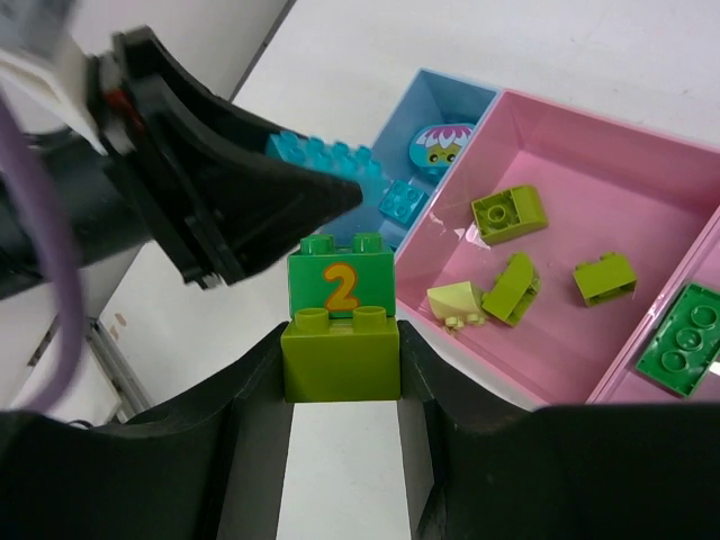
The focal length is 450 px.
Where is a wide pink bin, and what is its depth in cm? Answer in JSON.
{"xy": [626, 190], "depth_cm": 31.1}
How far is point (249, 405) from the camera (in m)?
0.083
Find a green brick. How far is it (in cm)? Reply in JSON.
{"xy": [335, 359], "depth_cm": 12.0}
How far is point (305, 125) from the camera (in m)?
0.497
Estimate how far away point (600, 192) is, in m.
0.319
